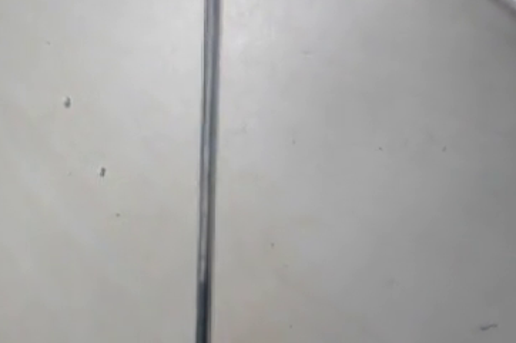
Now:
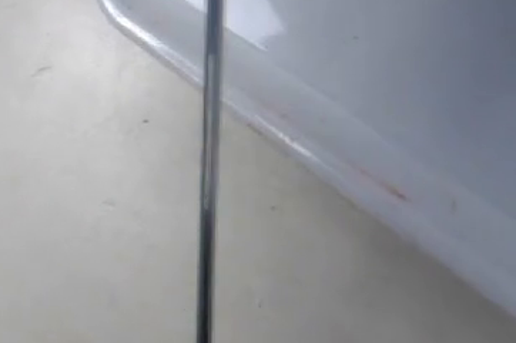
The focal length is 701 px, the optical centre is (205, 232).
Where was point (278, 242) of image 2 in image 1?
[478, 94]
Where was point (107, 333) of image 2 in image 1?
[283, 168]
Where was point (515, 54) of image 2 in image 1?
out of view
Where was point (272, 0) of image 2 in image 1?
out of view
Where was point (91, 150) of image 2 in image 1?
[300, 2]
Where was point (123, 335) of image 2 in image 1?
[299, 170]
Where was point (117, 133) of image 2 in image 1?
out of view
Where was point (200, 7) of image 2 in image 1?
out of view
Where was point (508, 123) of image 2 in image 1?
out of view
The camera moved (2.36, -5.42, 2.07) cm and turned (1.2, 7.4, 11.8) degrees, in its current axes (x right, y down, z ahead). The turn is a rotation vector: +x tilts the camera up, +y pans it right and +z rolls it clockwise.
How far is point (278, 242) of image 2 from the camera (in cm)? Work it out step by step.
In image 1: (478, 94)
Lens distortion: small
With the camera's turn undone = (478, 94) rotated by (-1.2, -7.4, -11.8) degrees = (347, 72)
Shift in y = 72 - 242 = -170 px
Pixels from centre = 72 - 232 = -160 px
Depth = (focal length * move down - pixels from centre * move ahead) / shift = (701 * (-5.42) - (-160) * 2.07) / (-170) = (-3799.42 - (-331.2)) / (-170) = -3468.22 / (-170) = 20.4 cm
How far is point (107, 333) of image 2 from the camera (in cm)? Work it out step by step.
In image 1: (283, 168)
Lens distortion: small
With the camera's turn undone = (283, 168) rotated by (-1.2, -7.4, -11.8) degrees = (180, 178)
Shift in y = 178 - 333 = -155 px
Pixels from centre = 178 - 232 = -54 px
Depth = (focal length * move down - pixels from centre * move ahead) / shift = (701 * (-5.42) - (-54) * 2.07) / (-155) = (-3799.42 - (-111.78)) / (-155) = -3687.64 / (-155) = 23.8 cm
